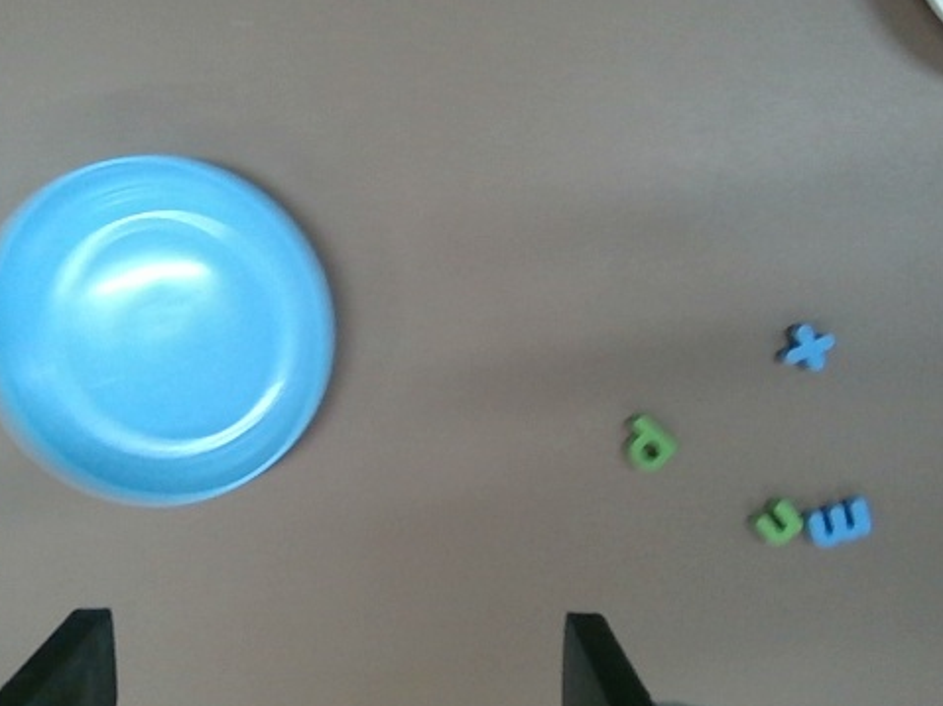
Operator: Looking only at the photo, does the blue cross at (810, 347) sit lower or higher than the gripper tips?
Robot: higher
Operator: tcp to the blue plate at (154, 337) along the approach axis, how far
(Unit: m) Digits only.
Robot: 0.295
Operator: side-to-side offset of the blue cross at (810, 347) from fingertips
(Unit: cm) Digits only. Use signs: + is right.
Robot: +26.6
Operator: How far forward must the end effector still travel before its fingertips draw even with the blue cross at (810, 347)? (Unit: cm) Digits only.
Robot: 30.0
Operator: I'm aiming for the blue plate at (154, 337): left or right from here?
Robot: left
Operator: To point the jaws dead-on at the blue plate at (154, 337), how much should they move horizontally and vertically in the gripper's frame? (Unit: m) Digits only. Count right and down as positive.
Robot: -0.128, -0.054
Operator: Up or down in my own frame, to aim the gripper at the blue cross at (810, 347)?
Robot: up
